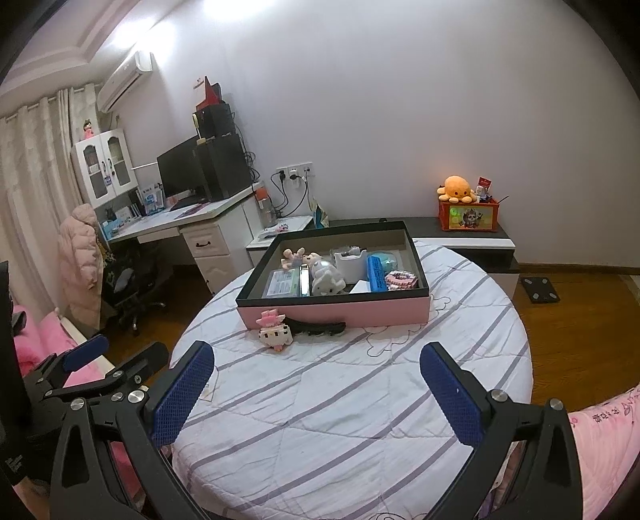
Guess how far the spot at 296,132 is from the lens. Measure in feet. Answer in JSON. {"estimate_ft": 4.2}
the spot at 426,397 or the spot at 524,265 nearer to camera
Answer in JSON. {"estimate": "spot at 426,397"}
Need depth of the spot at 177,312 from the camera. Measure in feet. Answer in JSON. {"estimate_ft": 5.8}
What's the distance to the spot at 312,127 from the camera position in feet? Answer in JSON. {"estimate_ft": 4.1}
